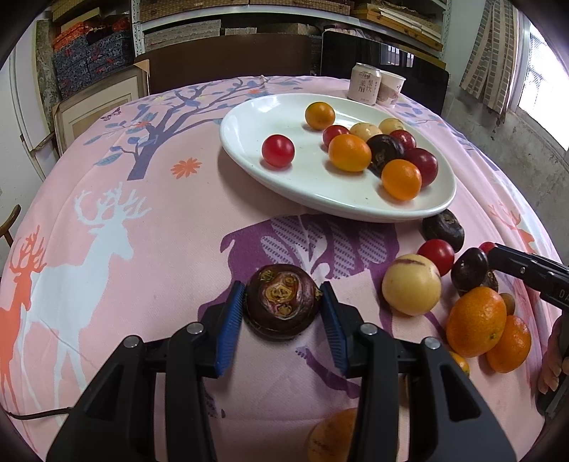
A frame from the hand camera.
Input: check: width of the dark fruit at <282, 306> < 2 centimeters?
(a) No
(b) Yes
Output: (a) No
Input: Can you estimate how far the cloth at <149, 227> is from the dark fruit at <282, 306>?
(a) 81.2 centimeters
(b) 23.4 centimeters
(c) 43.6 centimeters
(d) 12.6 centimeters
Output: (d) 12.6 centimeters
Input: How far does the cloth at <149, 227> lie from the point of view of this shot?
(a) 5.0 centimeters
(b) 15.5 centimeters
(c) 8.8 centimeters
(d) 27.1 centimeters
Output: (b) 15.5 centimeters
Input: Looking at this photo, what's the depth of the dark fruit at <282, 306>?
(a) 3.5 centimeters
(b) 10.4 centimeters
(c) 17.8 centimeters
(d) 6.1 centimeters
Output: (b) 10.4 centimeters
